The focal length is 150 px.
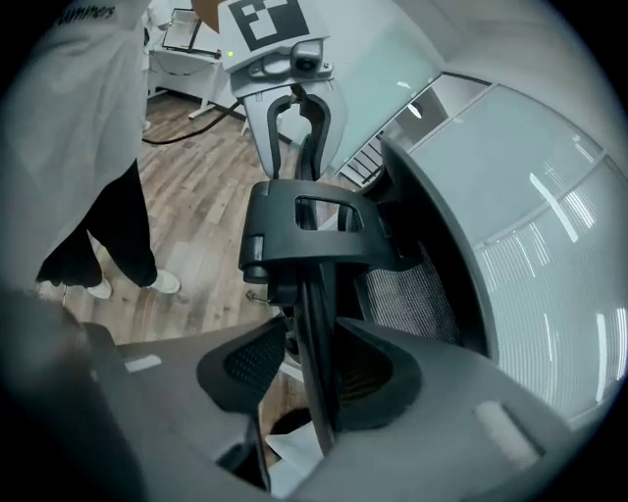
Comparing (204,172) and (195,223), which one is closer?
(195,223)

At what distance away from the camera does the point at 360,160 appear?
114.56 inches

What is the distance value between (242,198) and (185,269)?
831 mm

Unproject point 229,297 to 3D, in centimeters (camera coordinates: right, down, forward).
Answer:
(-59.7, 34.0, 92.9)

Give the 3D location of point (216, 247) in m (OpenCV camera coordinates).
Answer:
(-0.749, -0.011, 1.014)

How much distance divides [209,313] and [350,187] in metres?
3.204

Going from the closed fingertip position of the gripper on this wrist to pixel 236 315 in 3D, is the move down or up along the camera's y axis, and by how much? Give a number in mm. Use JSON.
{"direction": "down", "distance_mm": 406}

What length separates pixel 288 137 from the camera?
2.248m

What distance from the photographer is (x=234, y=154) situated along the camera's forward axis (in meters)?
1.487

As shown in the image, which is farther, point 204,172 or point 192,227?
point 204,172

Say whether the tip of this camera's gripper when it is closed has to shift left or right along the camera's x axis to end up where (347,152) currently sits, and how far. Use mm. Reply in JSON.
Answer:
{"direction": "right", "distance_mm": 616}

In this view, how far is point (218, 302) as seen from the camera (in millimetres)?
874

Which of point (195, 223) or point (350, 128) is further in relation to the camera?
point (350, 128)

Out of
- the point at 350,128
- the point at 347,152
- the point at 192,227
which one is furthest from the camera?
the point at 347,152

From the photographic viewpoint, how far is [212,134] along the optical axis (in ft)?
4.606

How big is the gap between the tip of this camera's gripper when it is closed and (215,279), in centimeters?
108.2

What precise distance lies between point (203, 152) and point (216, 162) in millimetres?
219

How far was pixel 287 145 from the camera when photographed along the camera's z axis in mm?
2340

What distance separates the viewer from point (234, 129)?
1.665m

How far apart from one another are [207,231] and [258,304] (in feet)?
2.267

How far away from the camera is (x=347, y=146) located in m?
2.313

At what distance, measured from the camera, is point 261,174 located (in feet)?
5.292

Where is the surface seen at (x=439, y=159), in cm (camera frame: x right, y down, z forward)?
(122.6, -88.5, 107.5)

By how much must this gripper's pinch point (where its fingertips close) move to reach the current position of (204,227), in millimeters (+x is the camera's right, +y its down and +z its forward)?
(-859, -219, 904)

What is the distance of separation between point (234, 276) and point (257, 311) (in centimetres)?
31.3

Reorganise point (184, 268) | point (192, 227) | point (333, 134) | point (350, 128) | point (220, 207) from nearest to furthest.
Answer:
point (333, 134) → point (184, 268) → point (192, 227) → point (220, 207) → point (350, 128)

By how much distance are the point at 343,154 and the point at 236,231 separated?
7.822 feet
